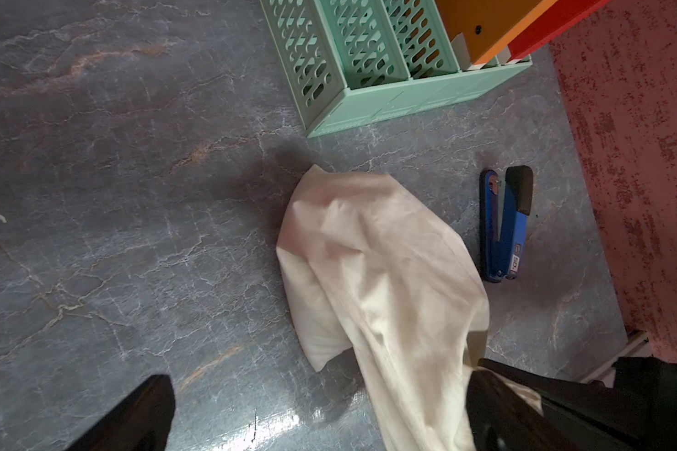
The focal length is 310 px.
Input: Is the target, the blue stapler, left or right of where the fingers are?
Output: Right
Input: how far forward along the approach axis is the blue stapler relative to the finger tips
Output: 301 millimetres
